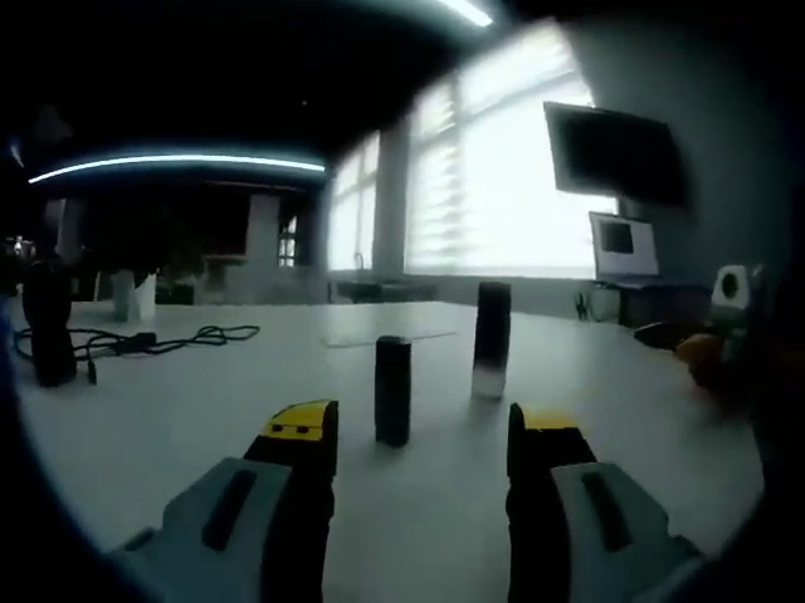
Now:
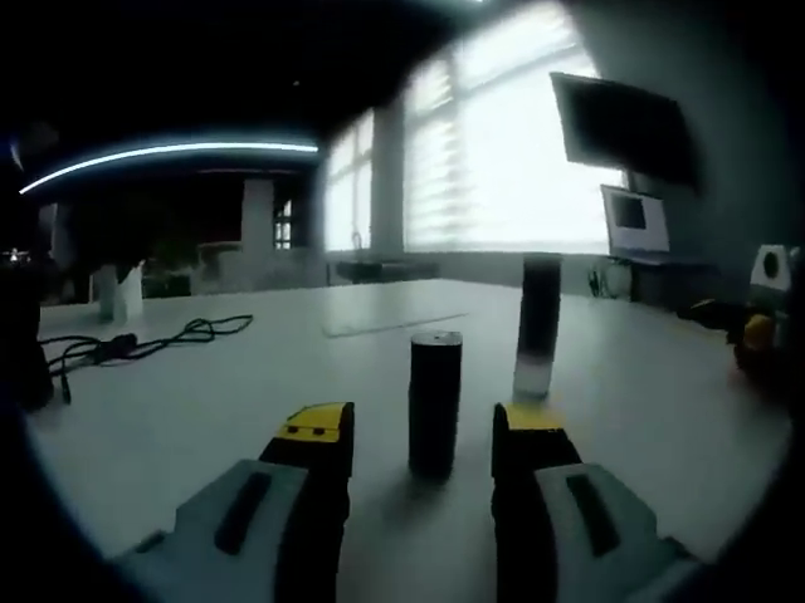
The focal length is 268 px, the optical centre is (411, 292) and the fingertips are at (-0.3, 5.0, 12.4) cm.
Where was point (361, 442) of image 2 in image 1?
[344, 441]
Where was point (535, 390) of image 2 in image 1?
[491, 392]
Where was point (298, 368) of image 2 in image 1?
[301, 371]
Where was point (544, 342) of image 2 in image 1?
[496, 352]
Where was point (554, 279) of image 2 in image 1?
[504, 299]
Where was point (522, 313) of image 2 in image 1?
[478, 327]
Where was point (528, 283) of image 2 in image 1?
[482, 306]
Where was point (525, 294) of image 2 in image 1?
[480, 314]
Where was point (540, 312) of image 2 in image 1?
[492, 326]
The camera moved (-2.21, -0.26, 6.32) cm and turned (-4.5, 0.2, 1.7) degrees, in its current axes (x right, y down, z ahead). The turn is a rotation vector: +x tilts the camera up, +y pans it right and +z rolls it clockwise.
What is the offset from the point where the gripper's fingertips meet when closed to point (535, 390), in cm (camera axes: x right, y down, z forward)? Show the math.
Match in image 1: (491, 392)
Lens distortion: too large to triangulate
Depth ≈ 20.9 cm
Right of the camera ≈ 11.0 cm
Down from the camera ≈ 8.7 cm
Offset = (right, down, depth) − fingertips = (11.0, 8.7, 20.9) − (-0.3, 5.0, 12.4) = (11.3, 3.7, 8.5) cm
If I closed now, would that point be between the fingertips? no
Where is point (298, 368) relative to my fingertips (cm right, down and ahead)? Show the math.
Match in image 1: (301, 371)
Lens distortion: too large to triangulate
Depth ≈ 28.6 cm
Right of the camera ≈ -13.3 cm
Down from the camera ≈ 8.9 cm
Offset = (right, down, depth) − fingertips = (-13.3, 8.9, 28.6) − (-0.3, 5.0, 12.4) = (-13.0, 3.9, 16.2) cm
If I closed now, would that point be between the fingertips? no
